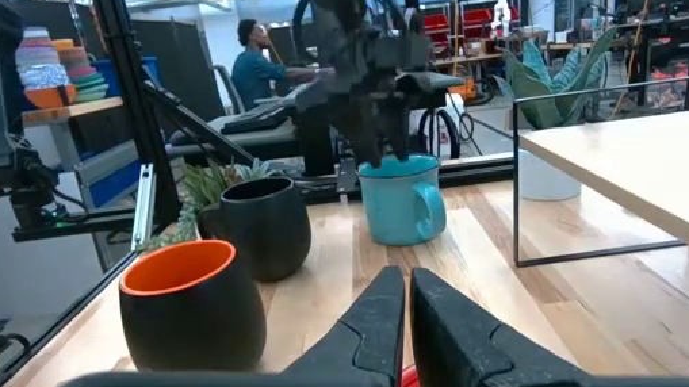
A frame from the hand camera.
the spot at <163, 356> z distance from camera = 0.306 meters
the spot at <631, 284> compared to the spot at <268, 169>, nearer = the spot at <631, 284>
range the spot at <268, 169> to the spot at <631, 284> = 0.520 meters
lens-to-spot at <563, 11> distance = 4.140 meters
nearer the camera, the spot at <502, 179> or the spot at <655, 305> = the spot at <655, 305>
the spot at <341, 284> observed depth = 0.490 meters
measured distance the spot at <502, 179> to the spot at <655, 305> = 0.400 meters
Euclidean distance the spot at <341, 284> to the spot at <163, 356> = 0.222 meters
